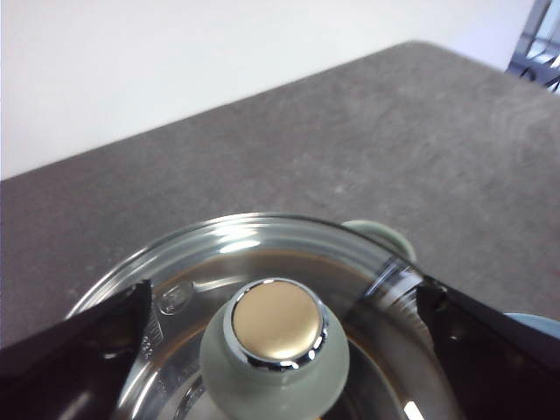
Is the knob on the gripper's line, within 3 cm? Return a boolean.
Answer:
False
tcp to the knob along the approach axis, how far
Give it in cm. No need to be exact.
Answer:
Still 3 cm.
